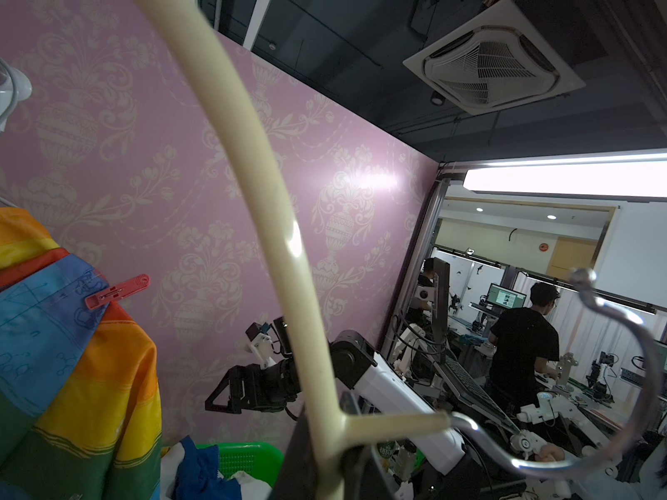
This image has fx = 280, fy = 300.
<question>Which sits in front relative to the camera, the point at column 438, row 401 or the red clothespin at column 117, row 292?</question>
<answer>Pretty sure it's the red clothespin at column 117, row 292.</answer>
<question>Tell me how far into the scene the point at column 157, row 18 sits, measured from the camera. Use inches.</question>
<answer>Around 1.8in.</answer>
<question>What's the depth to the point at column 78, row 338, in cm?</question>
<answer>That's 26.2cm.</answer>
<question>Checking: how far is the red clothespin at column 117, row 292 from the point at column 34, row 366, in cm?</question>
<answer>I get 8.2cm.</answer>
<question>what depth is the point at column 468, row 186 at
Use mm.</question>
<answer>Around 712mm.</answer>
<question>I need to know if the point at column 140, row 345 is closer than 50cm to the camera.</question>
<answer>yes</answer>
